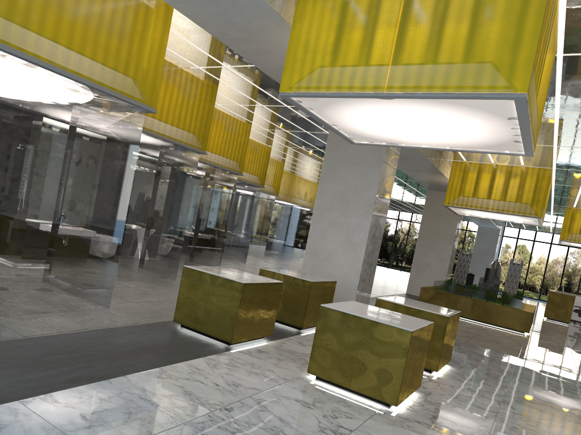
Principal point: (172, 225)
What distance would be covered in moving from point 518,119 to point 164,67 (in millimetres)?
8131

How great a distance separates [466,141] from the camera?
26.4ft

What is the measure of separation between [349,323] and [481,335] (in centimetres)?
1100

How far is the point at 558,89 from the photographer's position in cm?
975

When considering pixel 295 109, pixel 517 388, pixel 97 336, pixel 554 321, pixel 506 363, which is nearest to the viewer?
pixel 97 336

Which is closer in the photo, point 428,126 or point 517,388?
point 428,126

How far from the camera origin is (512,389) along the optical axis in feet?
29.6

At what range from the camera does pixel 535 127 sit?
733 centimetres

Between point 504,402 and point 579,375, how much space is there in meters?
5.53

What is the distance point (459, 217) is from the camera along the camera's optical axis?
23735 millimetres

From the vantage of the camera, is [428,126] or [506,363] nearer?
[428,126]

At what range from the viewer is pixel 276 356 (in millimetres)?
8212

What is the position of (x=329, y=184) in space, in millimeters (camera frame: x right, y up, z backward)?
(4385, 1131, -13503)

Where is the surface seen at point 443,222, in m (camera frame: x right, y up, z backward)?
(13.39, 0.13, -23.91)

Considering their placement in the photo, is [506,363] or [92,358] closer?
[92,358]

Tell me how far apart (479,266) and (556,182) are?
85.6ft

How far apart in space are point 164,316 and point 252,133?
43.6ft

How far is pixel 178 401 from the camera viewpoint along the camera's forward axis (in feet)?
18.2

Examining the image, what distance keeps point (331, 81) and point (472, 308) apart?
1539cm

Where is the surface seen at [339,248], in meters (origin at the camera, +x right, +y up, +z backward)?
(4.54, -0.66, -13.19)

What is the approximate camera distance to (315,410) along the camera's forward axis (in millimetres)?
6061

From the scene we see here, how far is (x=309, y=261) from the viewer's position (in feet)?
44.9

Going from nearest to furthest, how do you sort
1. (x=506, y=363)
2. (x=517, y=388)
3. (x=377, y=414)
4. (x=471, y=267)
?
(x=377, y=414) < (x=517, y=388) < (x=506, y=363) < (x=471, y=267)
